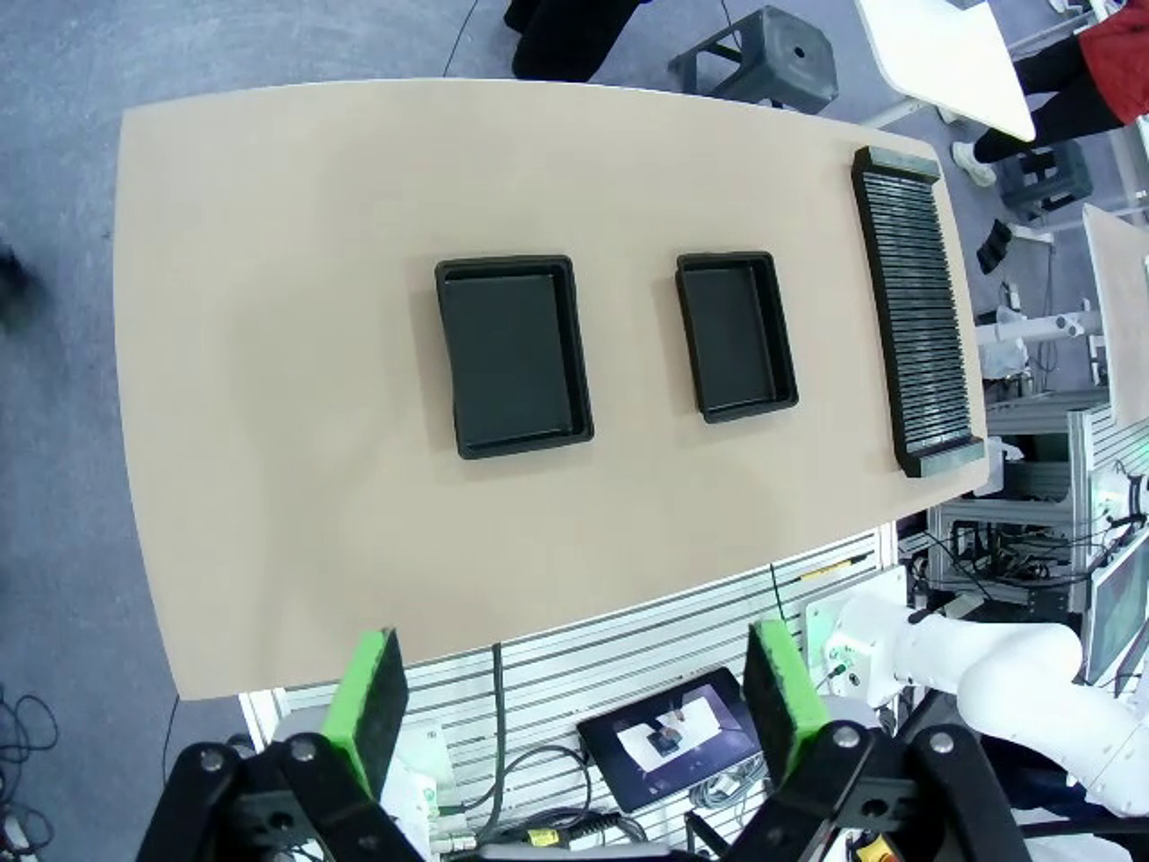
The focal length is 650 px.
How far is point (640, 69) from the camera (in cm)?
171.2
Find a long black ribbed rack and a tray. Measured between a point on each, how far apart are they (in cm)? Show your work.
Long black ribbed rack: at (936, 440), depth ≈ 86.5 cm
Tray: at (508, 313), depth ≈ 64.0 cm
Gap in the image plane ≈ 62.0 cm
Depth gap = 86.5 - 64.0 = 22.5 cm
Distance = √(gap in the image plane² + depth gap²) = √(62.0² + 22.5²) = 66.0 cm
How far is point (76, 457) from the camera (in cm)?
114.8
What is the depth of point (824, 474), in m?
0.802
